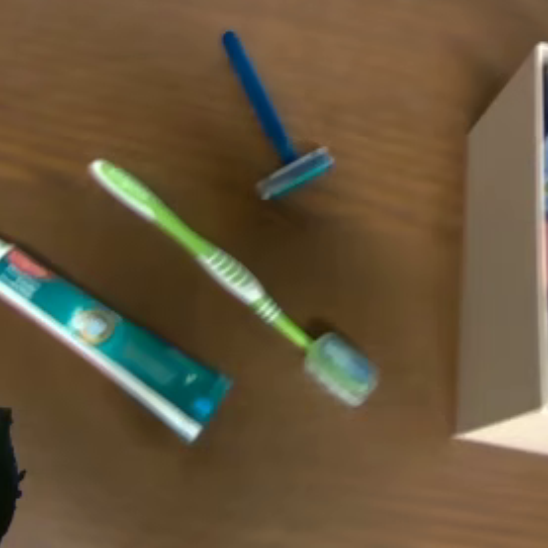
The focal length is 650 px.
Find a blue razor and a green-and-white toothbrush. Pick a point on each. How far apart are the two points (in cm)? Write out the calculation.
Blue razor: at (307, 167), depth ~ 36.4 cm
Green-and-white toothbrush: at (337, 365), depth ~ 31.0 cm
Difference across the image ~ 10.0 cm
Depth difference = 36.4 - 31.0 = 5.4 cm
Total distance = sqrt(difference across the image**2 + depth difference**2) = sqrt(10.0**2 + 5.4**2) = 11.4 cm
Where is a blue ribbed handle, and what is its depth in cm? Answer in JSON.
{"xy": [240, 62], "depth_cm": 39.0}
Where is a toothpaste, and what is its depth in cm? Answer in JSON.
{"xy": [167, 378], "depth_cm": 30.0}
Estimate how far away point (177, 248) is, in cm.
34.1
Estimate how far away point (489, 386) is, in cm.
29.6
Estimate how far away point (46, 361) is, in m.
0.303
